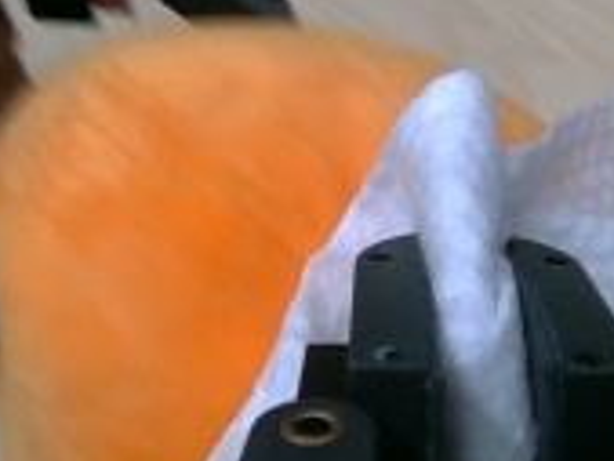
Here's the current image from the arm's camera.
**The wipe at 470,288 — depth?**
In this image, the depth of the wipe at 470,288 is roughly 0.084 m.

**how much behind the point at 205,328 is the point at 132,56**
From the camera, the point at 132,56 is more distant than the point at 205,328 by 0.028 m.

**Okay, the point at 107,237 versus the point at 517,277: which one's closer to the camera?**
Of the point at 107,237 and the point at 517,277, nearest the camera position is the point at 517,277.

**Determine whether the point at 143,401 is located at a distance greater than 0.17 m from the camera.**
No.

